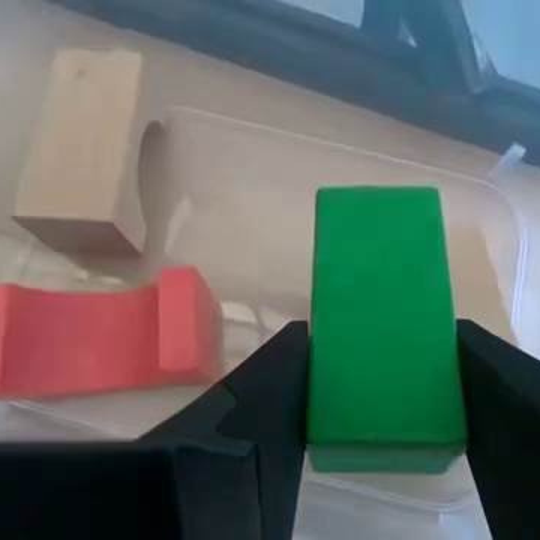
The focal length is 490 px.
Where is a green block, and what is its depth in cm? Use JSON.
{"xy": [384, 407], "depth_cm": 9.0}
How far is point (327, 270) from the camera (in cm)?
10.6
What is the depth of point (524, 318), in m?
0.172
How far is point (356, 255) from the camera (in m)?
0.108
